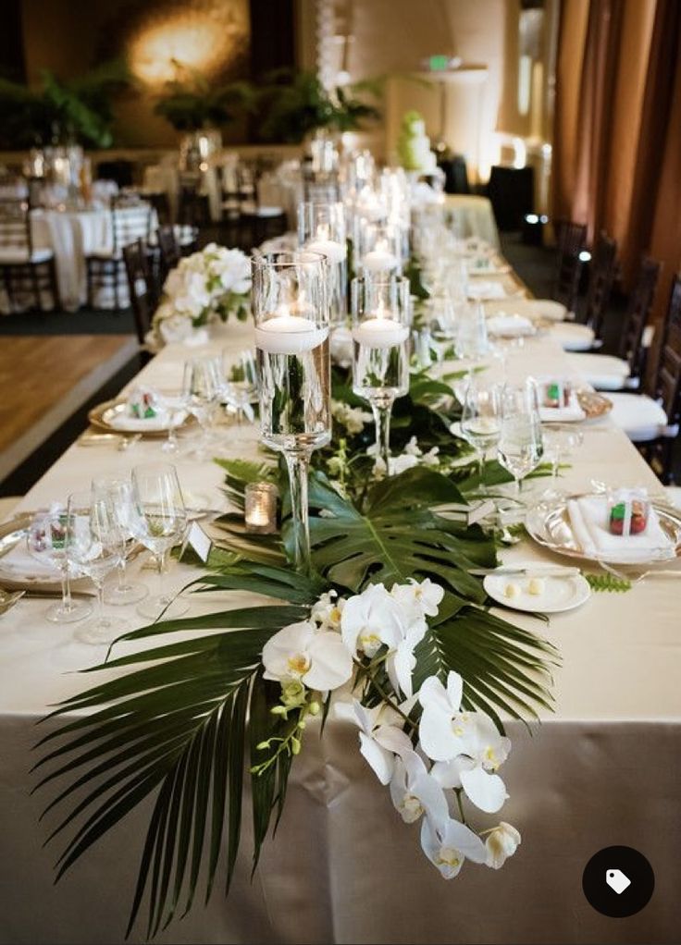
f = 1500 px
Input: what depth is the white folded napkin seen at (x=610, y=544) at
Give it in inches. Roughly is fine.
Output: Around 89 in.
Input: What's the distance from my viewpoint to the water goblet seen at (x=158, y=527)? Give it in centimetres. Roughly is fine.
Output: 210 cm or so.
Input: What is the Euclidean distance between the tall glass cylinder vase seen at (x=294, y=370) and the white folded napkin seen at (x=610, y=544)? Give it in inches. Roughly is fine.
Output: About 23 in apart.
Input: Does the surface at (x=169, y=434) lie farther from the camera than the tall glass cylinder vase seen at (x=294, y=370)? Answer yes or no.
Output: Yes.
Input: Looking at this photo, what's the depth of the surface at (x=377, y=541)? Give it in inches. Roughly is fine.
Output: 85 in.
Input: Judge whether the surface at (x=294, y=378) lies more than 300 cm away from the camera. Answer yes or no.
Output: No.
